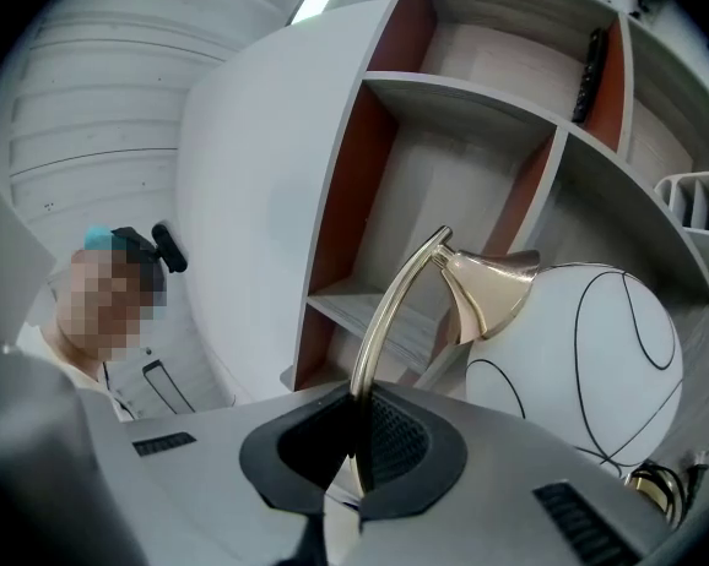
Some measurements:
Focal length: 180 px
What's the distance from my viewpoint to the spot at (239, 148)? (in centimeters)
49.7 centimeters
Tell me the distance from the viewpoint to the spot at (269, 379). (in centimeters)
87.0 centimeters
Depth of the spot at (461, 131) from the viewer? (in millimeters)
196 millimeters
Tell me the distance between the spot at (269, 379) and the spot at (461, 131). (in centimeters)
115.4 centimeters
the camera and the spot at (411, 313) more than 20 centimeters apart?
Yes
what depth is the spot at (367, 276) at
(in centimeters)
38.0 centimeters
